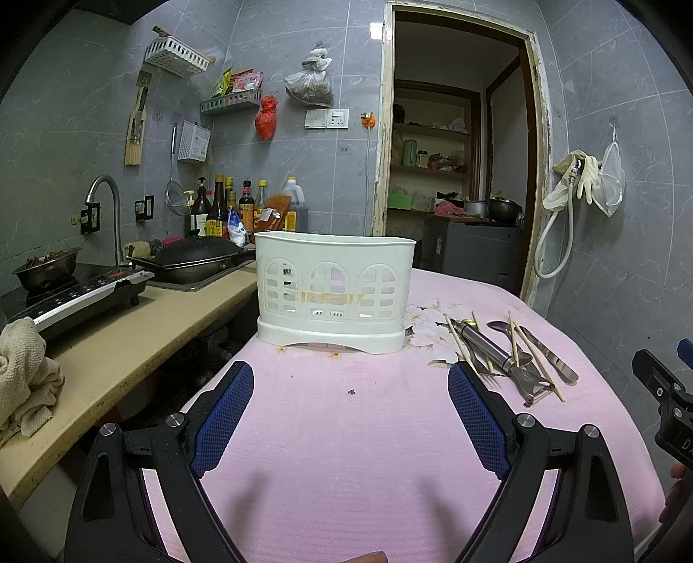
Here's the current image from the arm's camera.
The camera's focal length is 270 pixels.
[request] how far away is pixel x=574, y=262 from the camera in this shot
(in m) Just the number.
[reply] 0.789
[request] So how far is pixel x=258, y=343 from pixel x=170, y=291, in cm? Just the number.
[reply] 27.1
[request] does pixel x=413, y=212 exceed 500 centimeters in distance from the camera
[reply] No
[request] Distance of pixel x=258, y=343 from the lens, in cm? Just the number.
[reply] 30.9
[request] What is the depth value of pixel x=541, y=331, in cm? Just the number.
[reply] 35.7
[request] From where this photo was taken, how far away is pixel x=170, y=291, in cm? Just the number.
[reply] 43.1
